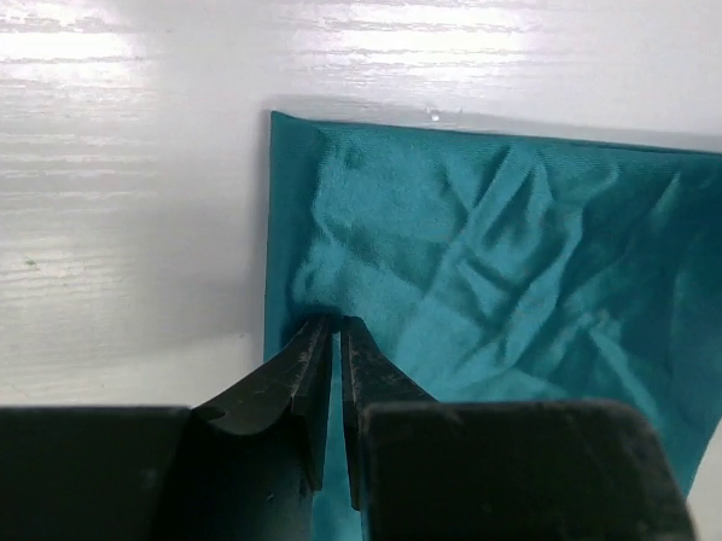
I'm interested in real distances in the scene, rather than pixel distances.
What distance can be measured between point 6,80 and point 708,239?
0.244 m

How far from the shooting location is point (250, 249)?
5.55 inches

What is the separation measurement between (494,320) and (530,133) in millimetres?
70

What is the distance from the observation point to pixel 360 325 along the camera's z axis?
0.472ft

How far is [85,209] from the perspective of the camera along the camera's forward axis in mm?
123

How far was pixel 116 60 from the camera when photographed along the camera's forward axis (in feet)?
0.364

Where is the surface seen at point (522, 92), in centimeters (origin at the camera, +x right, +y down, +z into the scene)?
(5.0, -5.5, 14.5)

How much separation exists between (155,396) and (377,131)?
10.9cm

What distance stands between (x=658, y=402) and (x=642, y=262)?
3.41 inches

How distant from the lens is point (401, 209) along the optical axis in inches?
5.83

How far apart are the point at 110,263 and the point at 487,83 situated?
0.121m

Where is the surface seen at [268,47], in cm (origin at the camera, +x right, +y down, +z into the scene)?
(-2.4, -5.7, 12.0)

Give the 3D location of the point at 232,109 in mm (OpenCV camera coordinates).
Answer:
(-34, -42, 123)

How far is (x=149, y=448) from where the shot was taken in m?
0.040

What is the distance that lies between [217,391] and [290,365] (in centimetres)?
2.3

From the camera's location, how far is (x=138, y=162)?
12.2cm

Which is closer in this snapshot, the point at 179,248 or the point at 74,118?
the point at 74,118

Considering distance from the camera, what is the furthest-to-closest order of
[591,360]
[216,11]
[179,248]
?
[591,360]
[179,248]
[216,11]

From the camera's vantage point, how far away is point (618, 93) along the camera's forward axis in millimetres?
155

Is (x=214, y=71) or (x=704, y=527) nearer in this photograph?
(x=704, y=527)

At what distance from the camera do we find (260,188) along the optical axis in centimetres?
13.4

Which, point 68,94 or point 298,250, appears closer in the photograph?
point 68,94

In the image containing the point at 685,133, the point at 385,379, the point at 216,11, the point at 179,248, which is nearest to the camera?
the point at 385,379
